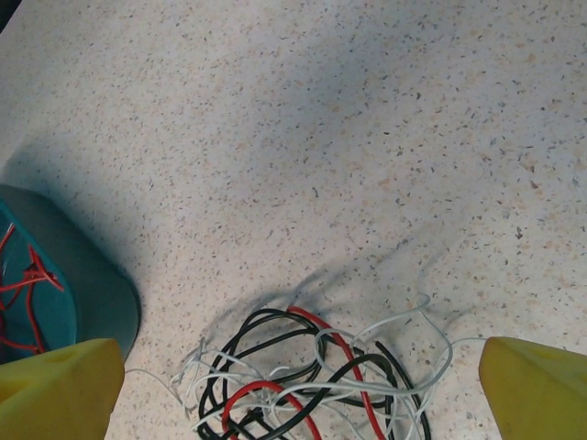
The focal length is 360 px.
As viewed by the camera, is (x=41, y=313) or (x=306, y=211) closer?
(x=306, y=211)

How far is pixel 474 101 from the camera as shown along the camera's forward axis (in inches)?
7.98

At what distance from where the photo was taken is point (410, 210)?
0.212 meters

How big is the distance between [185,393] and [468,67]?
11.41 inches

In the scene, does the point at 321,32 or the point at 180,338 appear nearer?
the point at 321,32

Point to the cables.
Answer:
(312,376)

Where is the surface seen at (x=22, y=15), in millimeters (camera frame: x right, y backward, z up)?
(-330, -431, 253)

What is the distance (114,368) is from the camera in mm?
92

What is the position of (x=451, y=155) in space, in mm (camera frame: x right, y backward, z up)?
(90, -205, 39)

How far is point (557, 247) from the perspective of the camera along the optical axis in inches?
7.03

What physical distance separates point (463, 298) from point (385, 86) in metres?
0.136

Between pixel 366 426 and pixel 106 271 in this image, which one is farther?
pixel 106 271

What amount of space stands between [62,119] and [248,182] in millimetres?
250

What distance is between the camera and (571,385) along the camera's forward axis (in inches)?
2.60

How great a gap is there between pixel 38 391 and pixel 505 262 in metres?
0.200

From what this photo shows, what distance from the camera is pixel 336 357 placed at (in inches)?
8.71

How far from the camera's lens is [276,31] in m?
0.267

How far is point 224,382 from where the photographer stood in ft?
0.795
